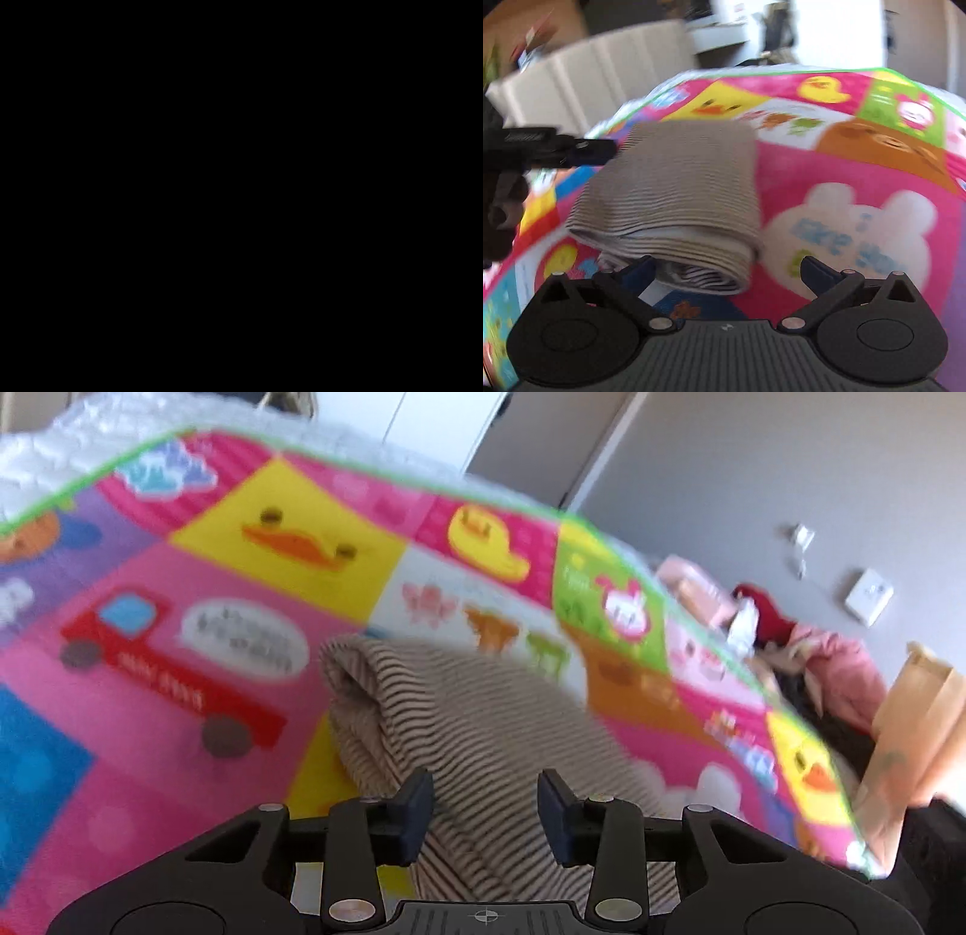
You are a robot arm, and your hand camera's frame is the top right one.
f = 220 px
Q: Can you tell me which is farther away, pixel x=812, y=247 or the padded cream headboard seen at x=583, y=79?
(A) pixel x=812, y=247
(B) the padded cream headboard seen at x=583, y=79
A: B
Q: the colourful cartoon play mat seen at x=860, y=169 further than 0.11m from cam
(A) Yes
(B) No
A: A
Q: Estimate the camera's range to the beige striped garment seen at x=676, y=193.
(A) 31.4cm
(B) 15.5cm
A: B
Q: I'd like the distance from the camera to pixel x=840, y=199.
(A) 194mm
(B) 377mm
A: A
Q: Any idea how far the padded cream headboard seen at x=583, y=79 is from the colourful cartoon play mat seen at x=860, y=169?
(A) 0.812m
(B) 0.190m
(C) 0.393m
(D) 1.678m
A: A
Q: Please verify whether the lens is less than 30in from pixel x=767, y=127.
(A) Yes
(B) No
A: A
